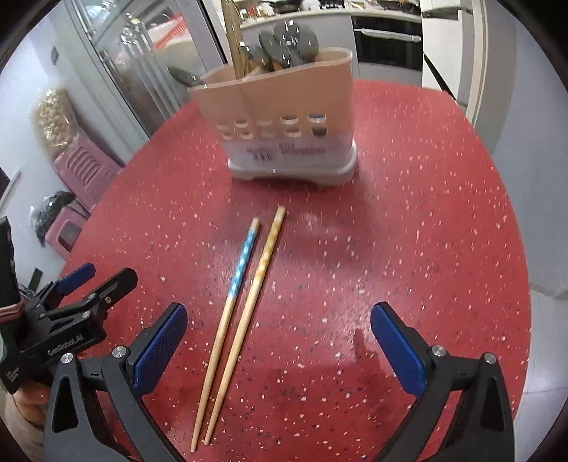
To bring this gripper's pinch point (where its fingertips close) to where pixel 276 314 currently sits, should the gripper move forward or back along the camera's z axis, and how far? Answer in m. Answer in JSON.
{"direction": "forward", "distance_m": 0.041}

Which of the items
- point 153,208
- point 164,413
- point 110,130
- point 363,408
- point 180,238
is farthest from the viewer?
point 110,130

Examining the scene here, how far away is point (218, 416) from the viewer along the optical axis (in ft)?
0.436

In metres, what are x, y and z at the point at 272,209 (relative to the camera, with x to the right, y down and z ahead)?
(-0.006, -0.035, 0.229)

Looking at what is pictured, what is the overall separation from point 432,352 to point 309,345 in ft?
0.339

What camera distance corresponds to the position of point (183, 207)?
272 millimetres

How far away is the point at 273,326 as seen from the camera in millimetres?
166

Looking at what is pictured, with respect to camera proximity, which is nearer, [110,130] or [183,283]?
[183,283]

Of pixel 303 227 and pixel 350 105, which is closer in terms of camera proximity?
pixel 350 105

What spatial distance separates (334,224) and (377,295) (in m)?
0.078

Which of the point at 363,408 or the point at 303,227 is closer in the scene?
the point at 363,408

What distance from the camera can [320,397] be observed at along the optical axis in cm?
12.8

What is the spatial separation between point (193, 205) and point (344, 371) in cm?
25.1

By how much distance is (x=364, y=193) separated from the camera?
21.1 centimetres

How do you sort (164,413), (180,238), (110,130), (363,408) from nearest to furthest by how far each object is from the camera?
1. (363,408)
2. (164,413)
3. (180,238)
4. (110,130)

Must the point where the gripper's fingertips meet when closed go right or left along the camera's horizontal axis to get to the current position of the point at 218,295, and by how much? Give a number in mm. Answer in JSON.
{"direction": "left", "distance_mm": 56}

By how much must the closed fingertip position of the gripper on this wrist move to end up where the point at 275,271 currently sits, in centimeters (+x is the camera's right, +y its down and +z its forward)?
(-0.3, -1.1, 6.1)

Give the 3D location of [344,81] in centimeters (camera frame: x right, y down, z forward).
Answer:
(5.1, -12.5, 13.0)

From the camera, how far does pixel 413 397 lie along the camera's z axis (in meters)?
0.107

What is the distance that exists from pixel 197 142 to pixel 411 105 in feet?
1.365

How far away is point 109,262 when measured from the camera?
10.31 inches

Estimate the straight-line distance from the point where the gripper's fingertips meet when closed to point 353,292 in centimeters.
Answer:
6.8

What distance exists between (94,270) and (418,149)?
440 millimetres

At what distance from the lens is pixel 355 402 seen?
0.120 meters

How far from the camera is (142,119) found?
83.4 centimetres

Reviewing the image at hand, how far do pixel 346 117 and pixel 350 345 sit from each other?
0.614ft

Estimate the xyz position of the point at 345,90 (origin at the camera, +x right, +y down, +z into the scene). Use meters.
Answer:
(0.054, -0.122, 0.138)
